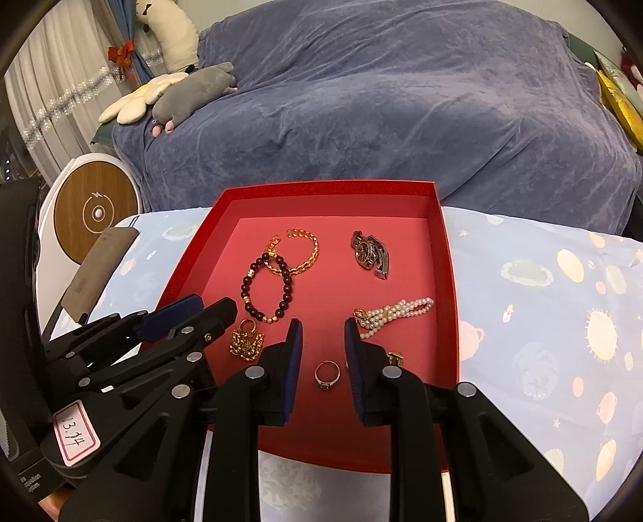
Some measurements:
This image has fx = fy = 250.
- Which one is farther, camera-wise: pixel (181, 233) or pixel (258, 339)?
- Pixel (181, 233)
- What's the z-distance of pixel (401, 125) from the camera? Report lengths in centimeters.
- 54.9 cm
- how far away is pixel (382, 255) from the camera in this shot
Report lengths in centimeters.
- 22.3 cm
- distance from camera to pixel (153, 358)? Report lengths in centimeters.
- 8.3 cm
